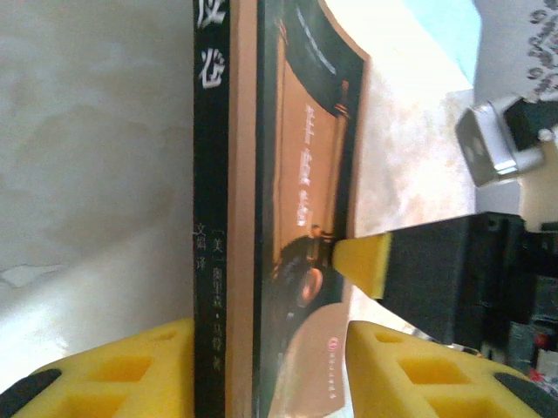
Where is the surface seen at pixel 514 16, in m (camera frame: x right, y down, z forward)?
(0.276, -0.223, 0.388)

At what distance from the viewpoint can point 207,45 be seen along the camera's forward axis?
7.2cm

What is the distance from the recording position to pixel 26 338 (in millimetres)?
105

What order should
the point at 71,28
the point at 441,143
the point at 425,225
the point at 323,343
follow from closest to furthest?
1. the point at 71,28
2. the point at 425,225
3. the point at 323,343
4. the point at 441,143

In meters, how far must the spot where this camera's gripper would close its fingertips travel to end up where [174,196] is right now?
0.07

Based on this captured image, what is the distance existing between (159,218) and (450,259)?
0.404 feet

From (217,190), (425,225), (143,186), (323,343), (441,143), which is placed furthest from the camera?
(441,143)

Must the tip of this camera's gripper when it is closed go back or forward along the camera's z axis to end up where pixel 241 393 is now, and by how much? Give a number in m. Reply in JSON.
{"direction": "back", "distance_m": 0.021}

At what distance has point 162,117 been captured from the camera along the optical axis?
0.423 ft

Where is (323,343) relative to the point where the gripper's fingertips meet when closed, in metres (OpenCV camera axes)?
(0.026, 0.038, 0.094)

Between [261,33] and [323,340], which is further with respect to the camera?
[323,340]

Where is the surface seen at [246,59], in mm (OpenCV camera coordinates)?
(-5, -31, 70)

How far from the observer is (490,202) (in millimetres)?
479

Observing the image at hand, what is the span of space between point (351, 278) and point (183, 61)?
0.13m

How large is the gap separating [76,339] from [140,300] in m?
0.02

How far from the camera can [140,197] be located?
0.13 m

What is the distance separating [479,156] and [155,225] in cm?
16.3

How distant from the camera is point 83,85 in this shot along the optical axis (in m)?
0.11

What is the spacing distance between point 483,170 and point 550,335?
8.6cm

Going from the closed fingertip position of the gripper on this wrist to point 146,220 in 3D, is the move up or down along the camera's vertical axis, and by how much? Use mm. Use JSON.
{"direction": "up", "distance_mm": 31}

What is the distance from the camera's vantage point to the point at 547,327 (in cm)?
12.6

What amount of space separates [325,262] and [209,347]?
4.47 inches

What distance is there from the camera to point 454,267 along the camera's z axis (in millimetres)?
148

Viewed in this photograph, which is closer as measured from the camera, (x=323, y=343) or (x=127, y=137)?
(x=127, y=137)

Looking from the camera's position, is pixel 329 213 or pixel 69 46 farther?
pixel 329 213

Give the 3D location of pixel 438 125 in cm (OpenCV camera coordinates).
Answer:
(15.4, -8.0, 31.8)

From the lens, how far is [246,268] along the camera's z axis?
0.07 metres
